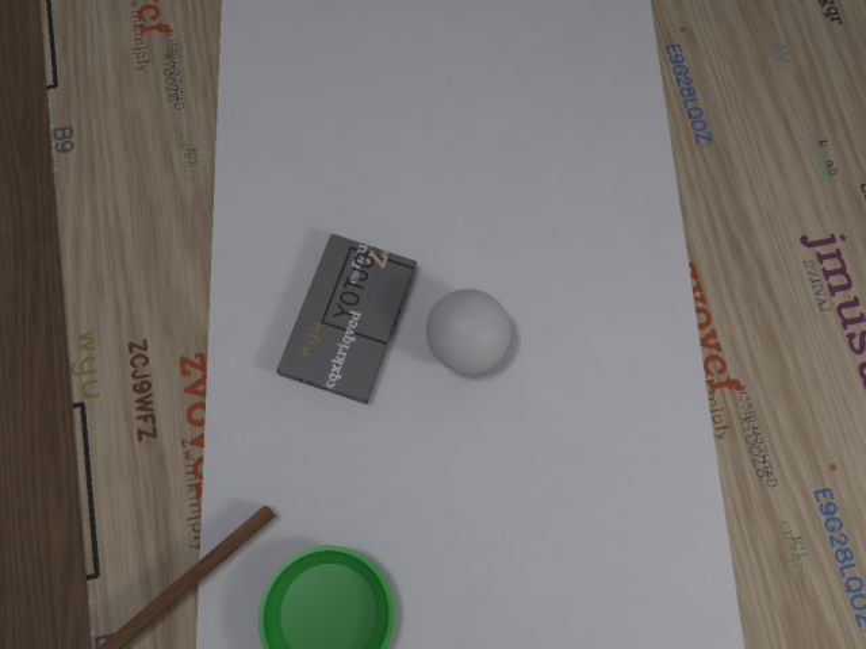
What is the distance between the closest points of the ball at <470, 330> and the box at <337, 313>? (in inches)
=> 0.9
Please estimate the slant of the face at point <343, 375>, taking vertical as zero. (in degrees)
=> 90
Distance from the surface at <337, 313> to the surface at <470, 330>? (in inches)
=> 3.9
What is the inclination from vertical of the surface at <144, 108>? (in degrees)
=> 90
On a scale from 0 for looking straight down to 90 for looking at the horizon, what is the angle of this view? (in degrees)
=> 16
